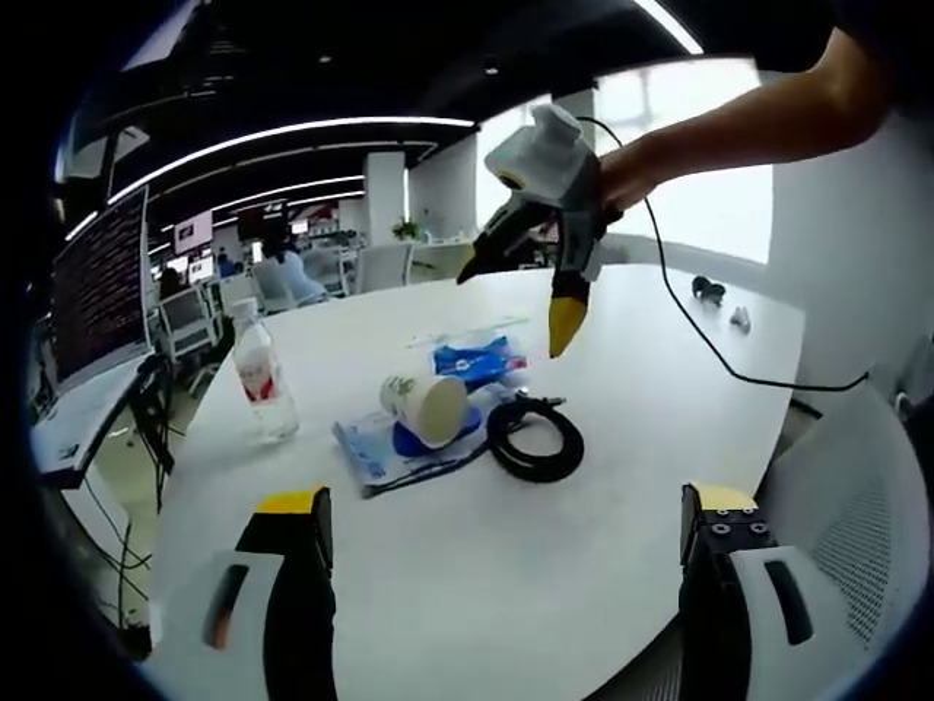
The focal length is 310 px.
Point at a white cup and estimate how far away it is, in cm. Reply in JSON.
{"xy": [426, 402], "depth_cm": 29.0}
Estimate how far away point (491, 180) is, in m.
4.04
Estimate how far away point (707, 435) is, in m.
0.32
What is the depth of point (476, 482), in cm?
27.9
